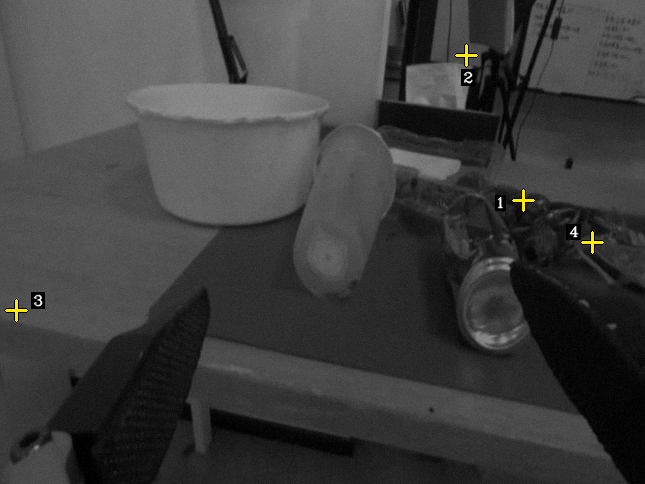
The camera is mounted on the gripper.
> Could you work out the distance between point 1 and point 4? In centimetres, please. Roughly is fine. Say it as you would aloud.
thirteen centimetres
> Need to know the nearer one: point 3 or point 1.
point 3
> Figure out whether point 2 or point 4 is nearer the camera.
point 4
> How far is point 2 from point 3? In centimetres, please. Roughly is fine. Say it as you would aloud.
two hundred sixty-two centimetres
